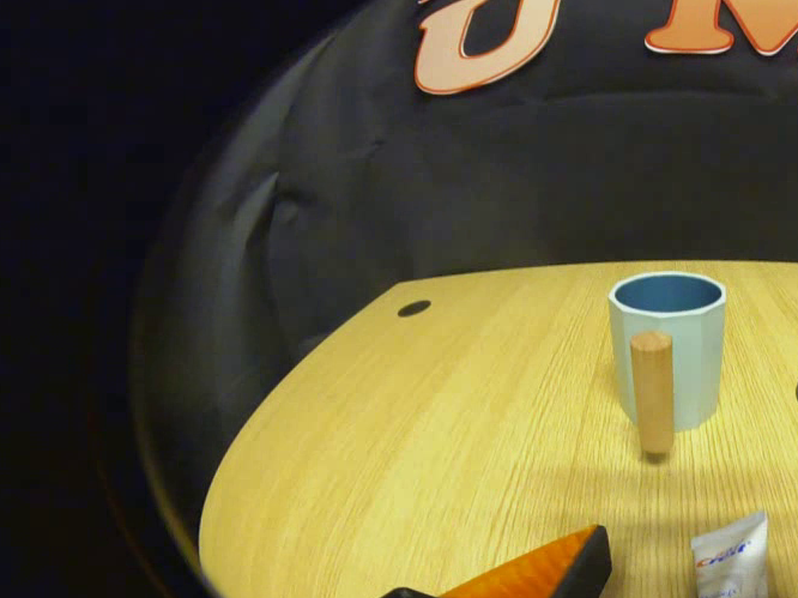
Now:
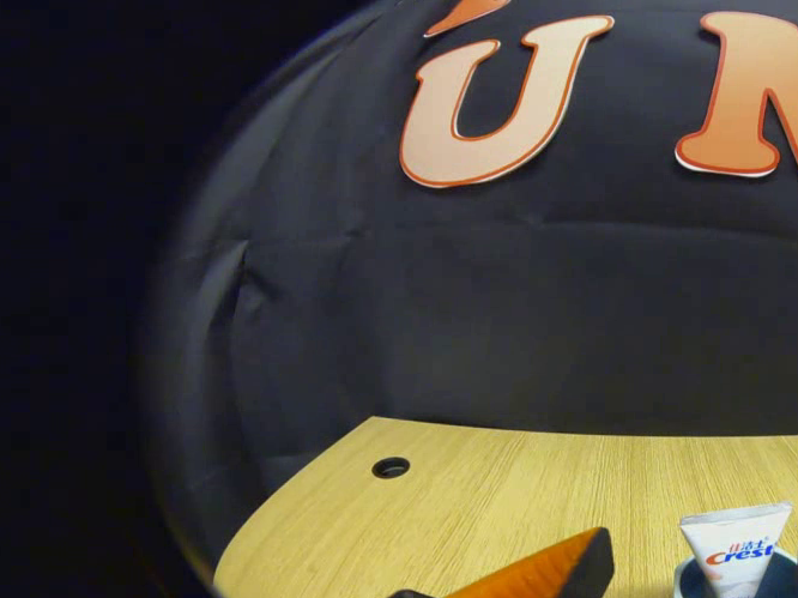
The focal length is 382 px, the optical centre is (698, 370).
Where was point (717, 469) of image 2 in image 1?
hidden
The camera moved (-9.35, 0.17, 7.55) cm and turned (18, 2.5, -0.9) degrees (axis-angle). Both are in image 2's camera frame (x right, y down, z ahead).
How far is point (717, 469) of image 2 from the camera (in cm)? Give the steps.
In image 1: hidden, so can't triangulate
Depth by eye ≈ 49.2 cm
